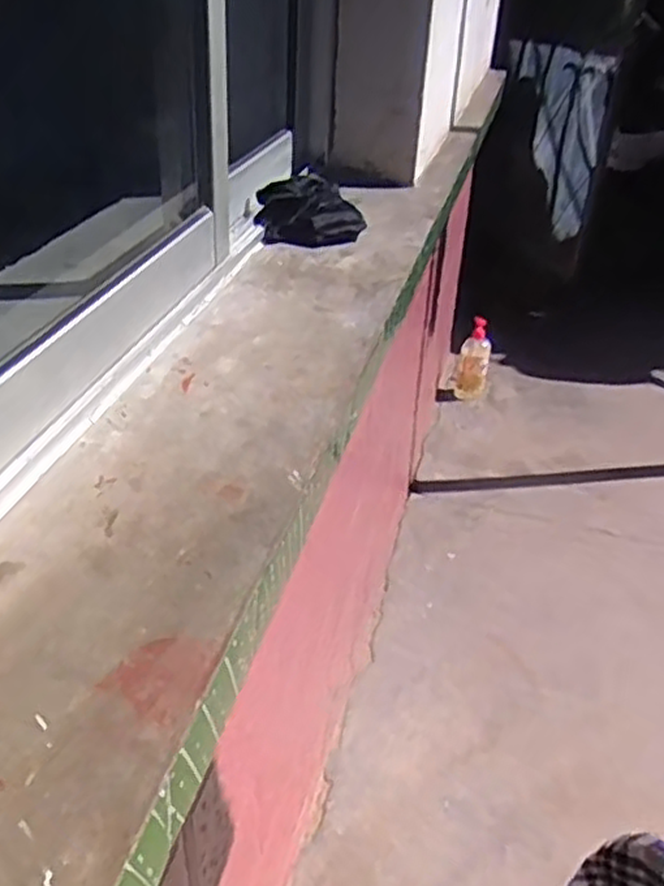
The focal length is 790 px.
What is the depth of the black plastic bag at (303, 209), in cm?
108.7
